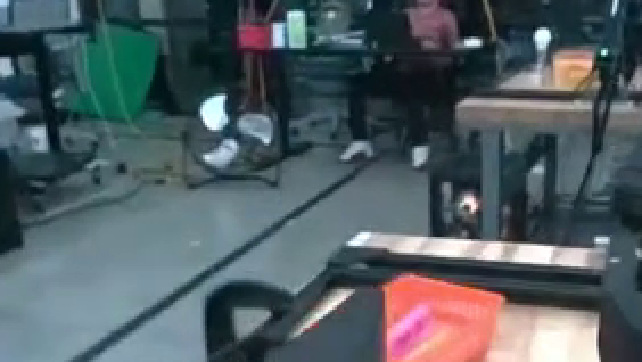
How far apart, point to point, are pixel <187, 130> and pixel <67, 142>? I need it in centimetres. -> around 87.7 cm
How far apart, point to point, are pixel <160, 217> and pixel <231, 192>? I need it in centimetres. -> around 52.8 cm
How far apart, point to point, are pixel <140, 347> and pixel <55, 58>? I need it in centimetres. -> around 287.3 cm
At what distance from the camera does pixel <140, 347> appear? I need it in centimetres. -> around 264.4 cm
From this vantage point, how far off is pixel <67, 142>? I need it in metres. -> around 5.179 m
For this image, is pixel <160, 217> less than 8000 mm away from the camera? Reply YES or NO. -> YES
